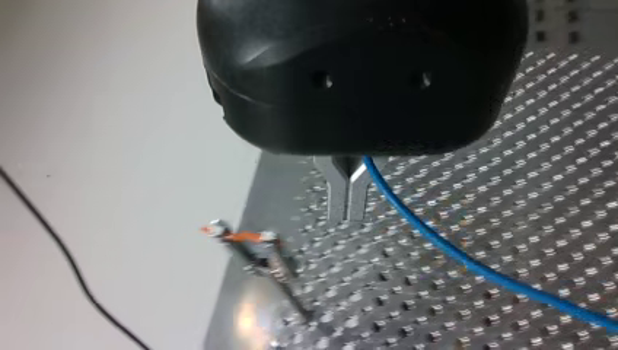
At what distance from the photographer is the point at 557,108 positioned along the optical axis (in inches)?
16.03

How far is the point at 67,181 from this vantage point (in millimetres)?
462

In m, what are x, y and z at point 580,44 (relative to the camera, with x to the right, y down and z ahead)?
(0.263, -0.142, 0.438)

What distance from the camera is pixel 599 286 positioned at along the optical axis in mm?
330

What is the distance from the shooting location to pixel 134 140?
474 millimetres

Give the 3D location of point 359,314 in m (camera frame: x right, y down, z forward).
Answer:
(0.035, 0.097, 0.343)

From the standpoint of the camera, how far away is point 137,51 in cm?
54.5

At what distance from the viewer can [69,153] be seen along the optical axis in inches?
18.90

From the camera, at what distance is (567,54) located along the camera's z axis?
0.434m

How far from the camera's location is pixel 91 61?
548 millimetres

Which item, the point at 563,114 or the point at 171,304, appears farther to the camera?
the point at 563,114

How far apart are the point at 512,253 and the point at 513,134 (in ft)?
0.373

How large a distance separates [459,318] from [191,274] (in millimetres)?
224

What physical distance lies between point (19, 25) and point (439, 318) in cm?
65.2

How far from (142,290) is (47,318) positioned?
0.091 m

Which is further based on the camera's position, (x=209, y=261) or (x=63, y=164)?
(x=63, y=164)

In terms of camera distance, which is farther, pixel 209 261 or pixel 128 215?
pixel 128 215
